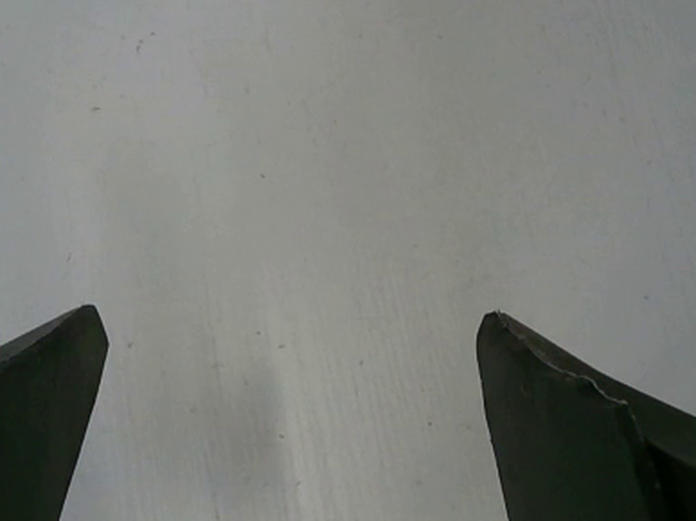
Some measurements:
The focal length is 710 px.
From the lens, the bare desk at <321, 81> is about 0.307 m away.
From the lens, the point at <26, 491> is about 0.110 m away.
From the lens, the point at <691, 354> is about 0.333 m away.
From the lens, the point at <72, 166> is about 0.271 m away.
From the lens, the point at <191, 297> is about 0.274 m away.
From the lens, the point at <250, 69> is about 0.299 m away.
